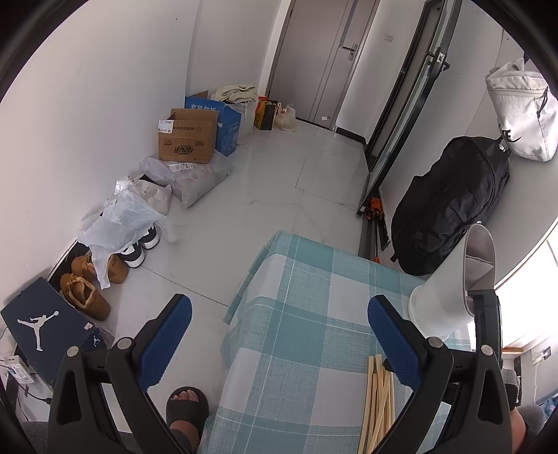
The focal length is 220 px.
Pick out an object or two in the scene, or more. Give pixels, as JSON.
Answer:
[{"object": "dark slide sandal", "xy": [186, 409]}]

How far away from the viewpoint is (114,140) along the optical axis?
1.968 ft

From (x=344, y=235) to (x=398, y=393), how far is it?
869mm

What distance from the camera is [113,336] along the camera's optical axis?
48.1 cm

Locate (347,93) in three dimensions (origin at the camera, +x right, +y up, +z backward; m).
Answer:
(0.738, 1.549, -1.835)

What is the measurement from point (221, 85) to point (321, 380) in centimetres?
173.6

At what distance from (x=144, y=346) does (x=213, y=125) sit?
1.00 meters

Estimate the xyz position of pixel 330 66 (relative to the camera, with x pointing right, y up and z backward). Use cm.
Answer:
(54.0, 179.8, -167.3)

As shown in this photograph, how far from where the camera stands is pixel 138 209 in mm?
645

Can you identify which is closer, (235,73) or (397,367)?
(397,367)

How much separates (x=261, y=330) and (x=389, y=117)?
2.14 meters

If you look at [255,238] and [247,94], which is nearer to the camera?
[255,238]

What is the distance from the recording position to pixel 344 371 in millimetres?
222

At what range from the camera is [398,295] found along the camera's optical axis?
1.062 ft

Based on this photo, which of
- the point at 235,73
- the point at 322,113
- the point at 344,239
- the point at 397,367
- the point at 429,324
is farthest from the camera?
the point at 322,113

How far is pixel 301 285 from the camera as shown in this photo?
294mm

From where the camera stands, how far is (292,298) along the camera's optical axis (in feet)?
0.91

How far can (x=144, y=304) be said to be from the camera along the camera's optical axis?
593mm
